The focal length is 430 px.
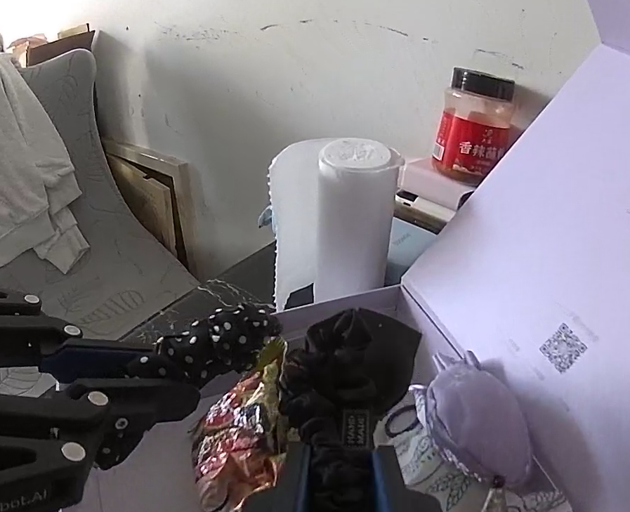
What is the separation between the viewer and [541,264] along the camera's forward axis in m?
0.208

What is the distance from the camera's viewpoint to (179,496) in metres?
0.208

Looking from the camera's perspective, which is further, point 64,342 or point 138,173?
point 138,173

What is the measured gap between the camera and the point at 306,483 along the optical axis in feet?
0.319

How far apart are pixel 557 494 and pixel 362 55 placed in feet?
1.595

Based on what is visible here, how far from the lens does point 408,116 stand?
1.575ft

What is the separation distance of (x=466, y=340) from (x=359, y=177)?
115 millimetres

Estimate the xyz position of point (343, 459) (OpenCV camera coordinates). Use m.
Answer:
(0.008, 0.055, 0.108)

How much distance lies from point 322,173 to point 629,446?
22.7cm

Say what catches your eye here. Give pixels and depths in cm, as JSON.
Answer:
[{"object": "dotted fabric", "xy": [215, 343], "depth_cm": 17.2}, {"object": "plain black scrunchie", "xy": [333, 390], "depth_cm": 12.9}]

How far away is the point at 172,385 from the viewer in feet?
0.523

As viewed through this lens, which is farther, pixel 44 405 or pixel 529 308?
pixel 529 308

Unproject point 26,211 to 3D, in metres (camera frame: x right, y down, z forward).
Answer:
(-0.551, -0.113, 0.696)

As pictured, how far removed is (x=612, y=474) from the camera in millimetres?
140

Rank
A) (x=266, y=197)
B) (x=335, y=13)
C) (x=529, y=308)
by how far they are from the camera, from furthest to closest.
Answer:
(x=266, y=197), (x=335, y=13), (x=529, y=308)

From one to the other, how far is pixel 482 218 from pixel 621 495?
0.572ft

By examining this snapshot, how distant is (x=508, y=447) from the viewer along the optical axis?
0.149 meters

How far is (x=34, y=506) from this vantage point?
0.269 ft
